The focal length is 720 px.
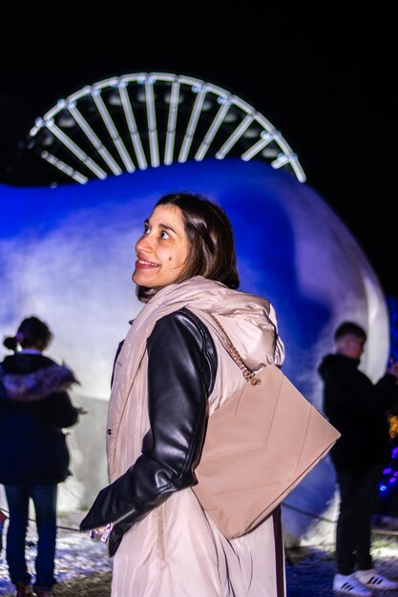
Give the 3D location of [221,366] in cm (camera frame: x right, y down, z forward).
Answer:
(5, 14, 153)

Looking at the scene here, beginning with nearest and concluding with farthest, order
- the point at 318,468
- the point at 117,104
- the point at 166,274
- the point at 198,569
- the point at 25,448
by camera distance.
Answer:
the point at 198,569
the point at 166,274
the point at 25,448
the point at 318,468
the point at 117,104

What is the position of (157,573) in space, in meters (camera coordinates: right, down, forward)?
(-0.08, 0.54, 1.42)

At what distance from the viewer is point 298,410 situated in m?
1.51

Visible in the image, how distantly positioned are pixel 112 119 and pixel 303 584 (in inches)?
345

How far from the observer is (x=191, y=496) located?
1.46 metres

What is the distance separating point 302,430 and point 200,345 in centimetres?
28

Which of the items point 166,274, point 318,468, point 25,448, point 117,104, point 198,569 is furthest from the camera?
point 117,104

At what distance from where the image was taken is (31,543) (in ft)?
17.3

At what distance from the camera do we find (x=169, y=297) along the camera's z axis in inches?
62.2

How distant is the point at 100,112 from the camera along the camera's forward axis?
1130cm

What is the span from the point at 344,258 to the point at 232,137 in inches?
264

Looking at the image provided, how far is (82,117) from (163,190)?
5.95 metres

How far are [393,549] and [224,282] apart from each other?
463 cm

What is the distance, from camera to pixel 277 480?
146 centimetres

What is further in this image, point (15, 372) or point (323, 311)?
point (323, 311)

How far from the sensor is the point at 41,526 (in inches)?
164

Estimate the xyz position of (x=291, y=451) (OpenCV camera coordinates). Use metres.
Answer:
(0.19, 0.31, 1.47)

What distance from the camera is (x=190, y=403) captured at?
1.42 metres

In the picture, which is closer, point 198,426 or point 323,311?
point 198,426

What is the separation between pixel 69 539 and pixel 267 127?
26.1 feet

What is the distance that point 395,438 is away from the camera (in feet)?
24.2

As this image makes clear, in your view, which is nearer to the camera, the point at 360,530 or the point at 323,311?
the point at 360,530
